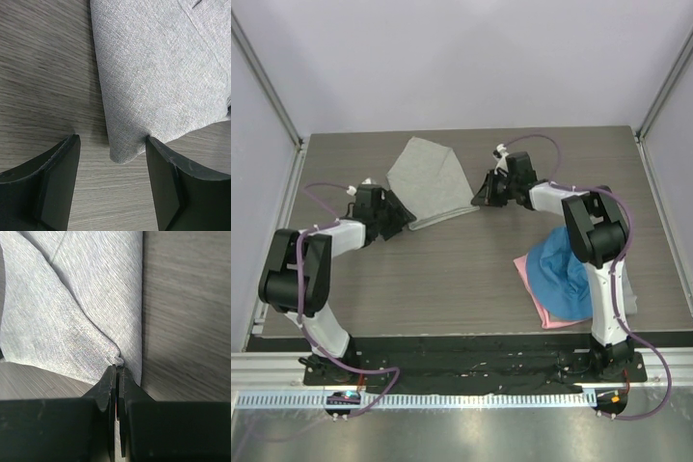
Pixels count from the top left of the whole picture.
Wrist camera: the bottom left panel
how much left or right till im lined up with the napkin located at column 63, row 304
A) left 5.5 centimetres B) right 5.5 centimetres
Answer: A
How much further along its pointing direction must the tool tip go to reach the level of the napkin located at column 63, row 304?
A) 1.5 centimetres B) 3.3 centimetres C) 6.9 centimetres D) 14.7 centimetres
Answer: C
